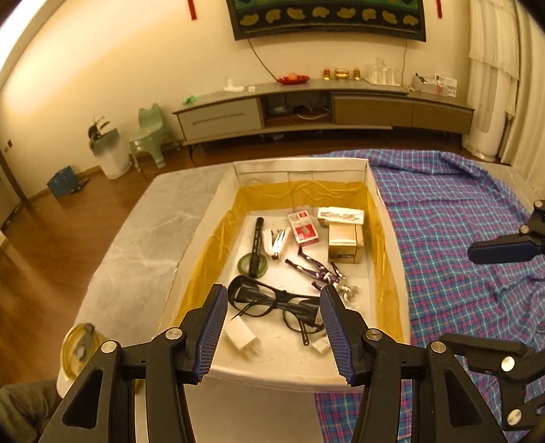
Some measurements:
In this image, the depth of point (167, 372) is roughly 5 cm.
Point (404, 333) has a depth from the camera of 15 cm.
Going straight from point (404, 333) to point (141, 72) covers 228 cm.
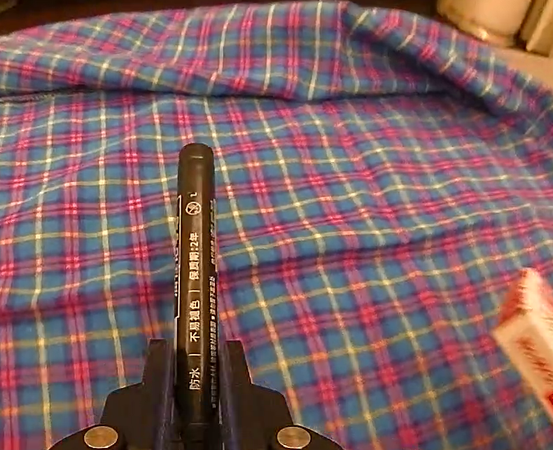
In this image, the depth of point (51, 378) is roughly 13 cm.
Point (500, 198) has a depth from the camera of 23 cm.
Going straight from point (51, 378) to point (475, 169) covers 25 cm.
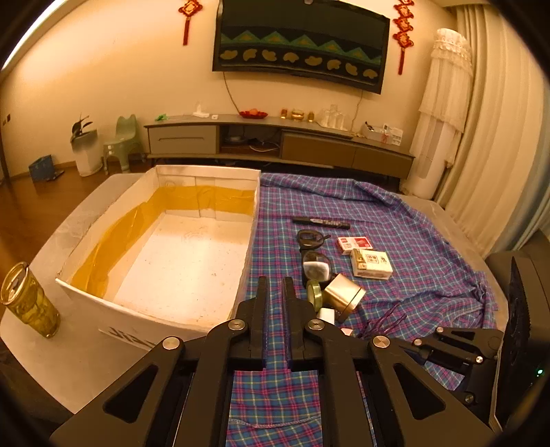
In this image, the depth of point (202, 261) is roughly 38 cm.
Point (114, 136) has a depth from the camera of 148 cm.
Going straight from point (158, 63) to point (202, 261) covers 198 cm.
